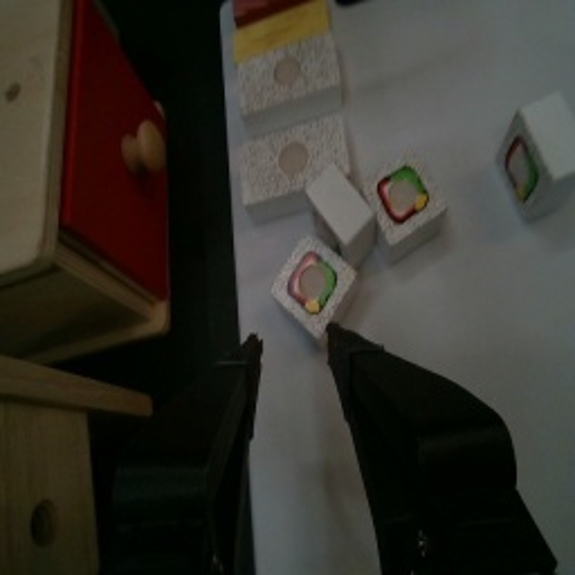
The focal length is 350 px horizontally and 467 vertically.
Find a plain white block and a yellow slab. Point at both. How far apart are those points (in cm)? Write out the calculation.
Plain white block: pixel (297, 81), depth ≈ 24.8 cm
Yellow slab: pixel (308, 19), depth ≈ 26.3 cm
Gap in the image plane ≈ 4.4 cm
Depth gap = 26.3 − 24.8 = 1.5 cm
Distance = √(gap in the image plane² + depth gap²) = √(4.4² + 1.5²) = 4.6 cm
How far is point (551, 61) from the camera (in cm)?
23.5
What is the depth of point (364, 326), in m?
0.216
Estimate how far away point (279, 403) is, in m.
0.215
